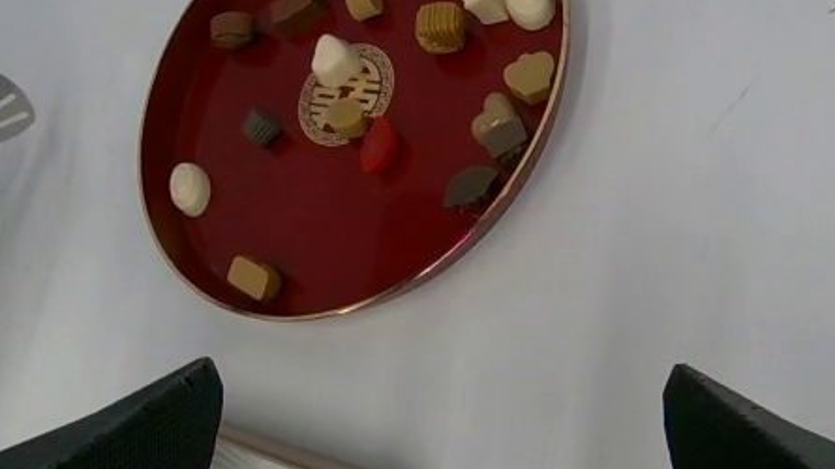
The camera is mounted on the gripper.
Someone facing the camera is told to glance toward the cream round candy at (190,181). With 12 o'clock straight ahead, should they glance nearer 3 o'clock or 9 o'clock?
3 o'clock

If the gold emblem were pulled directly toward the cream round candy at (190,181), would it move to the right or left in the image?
left

